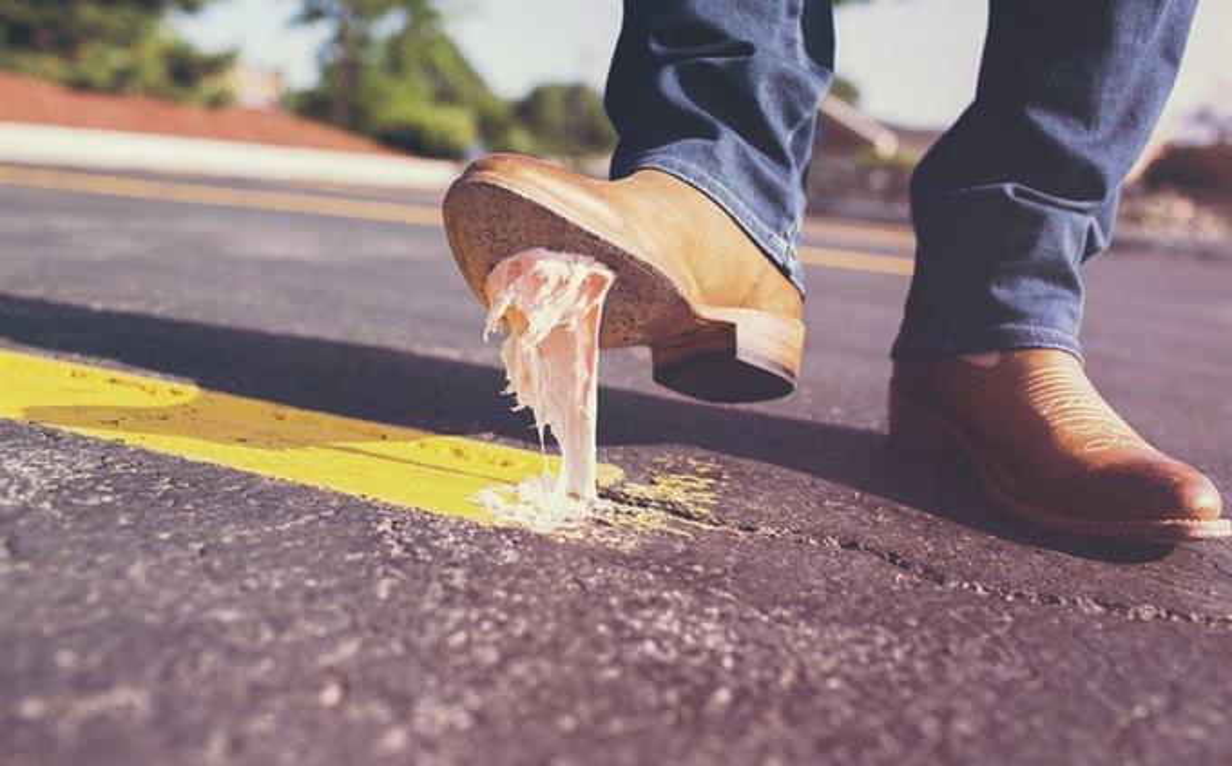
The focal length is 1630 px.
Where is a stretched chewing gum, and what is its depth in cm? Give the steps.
Location: (553, 354)
Edge pixels: (539, 248), (575, 498)
Apparent size = sqrt((575 - 539)**2 + (498 - 248)**2) = 253 px
Real size ~ 15.8 cm
Distance from the camera = focal length * real size / apparent size = 1630 * 15.8 / 253 = 101.8 cm
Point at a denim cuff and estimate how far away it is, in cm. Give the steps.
Location: (727, 203)
Edge pixels: (616, 154), (803, 268)
Apparent size = sqrt((803 - 616)**2 + (268 - 154)**2) = 219 px
Real size ~ 15.4 cm
Distance from the camera = focal length * real size / apparent size = 1630 * 15.4 / 219 = 114.6 cm
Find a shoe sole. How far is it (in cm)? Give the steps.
Location: (633, 299)
Edge pixels: (448, 198), (792, 386)
Apparent size = sqrt((792 - 448)**2 + (386 - 198)**2) = 392 px
Real size ~ 25.4 cm
Distance from the camera = focal length * real size / apparent size = 1630 * 25.4 / 392 = 105.6 cm
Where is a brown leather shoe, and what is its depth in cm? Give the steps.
Location: (651, 263)
Edge pixels: (466, 172), (799, 354)
Apparent size = sqrt((799 - 466)**2 + (354 - 172)**2) = 379 px
Real size ~ 24.6 cm
Distance from the camera = focal length * real size / apparent size = 1630 * 24.6 / 379 = 105.8 cm
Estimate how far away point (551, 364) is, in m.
1.030
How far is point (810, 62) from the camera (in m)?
1.235
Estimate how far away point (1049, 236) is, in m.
1.196
